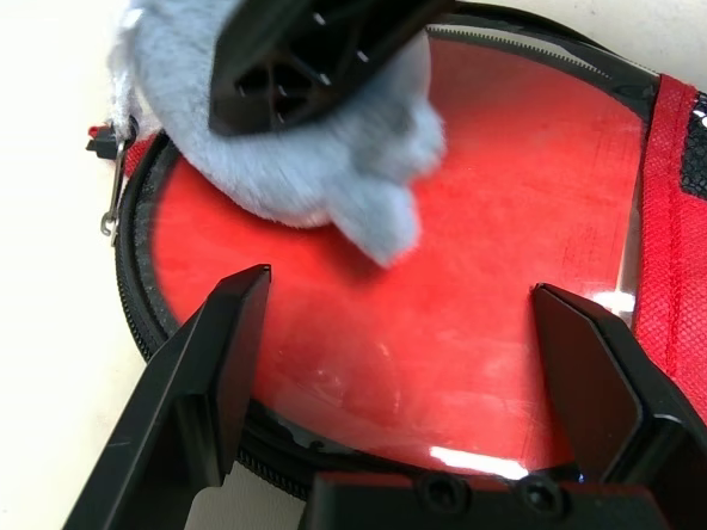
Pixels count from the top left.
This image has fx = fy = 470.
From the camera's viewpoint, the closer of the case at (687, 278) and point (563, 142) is the case at (687, 278).
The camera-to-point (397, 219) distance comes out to 12.6 cm.
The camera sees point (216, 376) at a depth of 8.1 cm.
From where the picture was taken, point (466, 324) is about 12.5 cm away.
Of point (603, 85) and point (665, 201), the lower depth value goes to point (665, 201).
